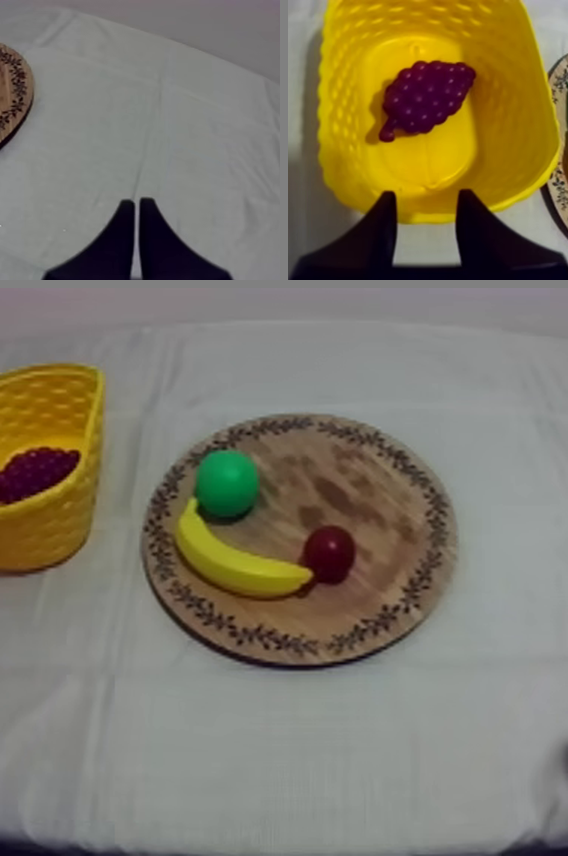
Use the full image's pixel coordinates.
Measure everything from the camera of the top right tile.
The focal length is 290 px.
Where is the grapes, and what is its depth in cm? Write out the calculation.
Position in the image: (426, 97)
Edges: (417, 61), (432, 128)
Apparent size = √((432 - 417)² + (128 - 61)²) = 69 px
Real size ≈ 7.1 cm
Depth = focal length · real size / apparent size = 290 · 7.1 / 69 = 29.8 cm
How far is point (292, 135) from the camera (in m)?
0.306
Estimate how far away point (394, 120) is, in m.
0.283
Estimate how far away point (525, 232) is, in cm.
31.5
